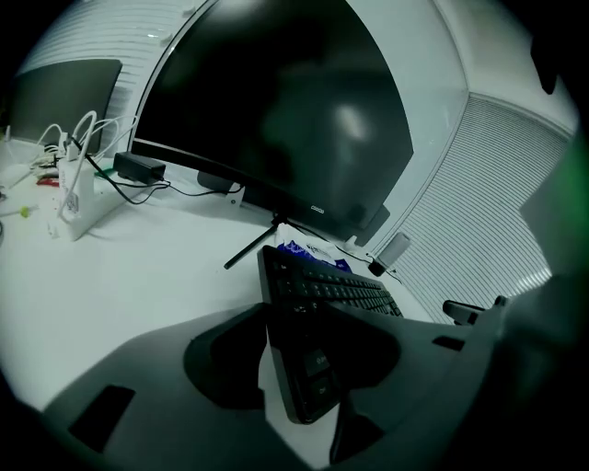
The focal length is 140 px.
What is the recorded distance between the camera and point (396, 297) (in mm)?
440

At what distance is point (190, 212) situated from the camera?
0.229 m

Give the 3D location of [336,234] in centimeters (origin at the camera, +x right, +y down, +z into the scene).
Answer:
(19.0, -0.6, 58.6)

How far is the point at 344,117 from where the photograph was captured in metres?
0.178

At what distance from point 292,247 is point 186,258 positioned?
6.61 inches

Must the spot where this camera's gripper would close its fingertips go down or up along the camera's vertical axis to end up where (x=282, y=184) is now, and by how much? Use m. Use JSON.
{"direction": "up", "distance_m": 0.132}

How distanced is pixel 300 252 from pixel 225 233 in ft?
0.472

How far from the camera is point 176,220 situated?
0.639 ft

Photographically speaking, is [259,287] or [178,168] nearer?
[259,287]

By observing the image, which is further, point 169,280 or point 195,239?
point 195,239

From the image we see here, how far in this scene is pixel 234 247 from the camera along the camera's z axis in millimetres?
227

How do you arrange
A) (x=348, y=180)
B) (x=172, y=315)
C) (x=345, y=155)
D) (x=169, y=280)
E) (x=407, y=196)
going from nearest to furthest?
(x=172, y=315) < (x=169, y=280) < (x=345, y=155) < (x=348, y=180) < (x=407, y=196)

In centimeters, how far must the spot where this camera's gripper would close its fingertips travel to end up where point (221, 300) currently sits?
10.1

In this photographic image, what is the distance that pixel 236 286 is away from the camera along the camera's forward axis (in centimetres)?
17.2

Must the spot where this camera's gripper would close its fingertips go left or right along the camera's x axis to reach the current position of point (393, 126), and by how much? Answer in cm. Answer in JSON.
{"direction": "right", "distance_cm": 23.4}

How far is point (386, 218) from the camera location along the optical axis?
2.065ft

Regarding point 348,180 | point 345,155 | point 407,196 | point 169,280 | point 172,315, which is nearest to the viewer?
point 172,315

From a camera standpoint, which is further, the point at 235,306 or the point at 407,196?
the point at 407,196

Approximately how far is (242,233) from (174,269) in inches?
5.99

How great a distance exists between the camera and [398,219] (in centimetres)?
77.2

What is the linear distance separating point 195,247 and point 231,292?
0.088m

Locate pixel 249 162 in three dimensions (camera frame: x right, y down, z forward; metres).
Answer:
(-0.054, -0.093, 0.160)

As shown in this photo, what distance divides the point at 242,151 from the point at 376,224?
692mm

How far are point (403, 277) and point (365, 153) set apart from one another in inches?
31.70

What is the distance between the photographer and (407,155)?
34.9 centimetres

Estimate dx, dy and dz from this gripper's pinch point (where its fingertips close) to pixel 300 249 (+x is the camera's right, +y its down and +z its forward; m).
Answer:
(0.006, -0.028, 0.135)

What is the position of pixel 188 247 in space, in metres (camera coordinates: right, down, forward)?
(-0.150, 0.018, 0.172)
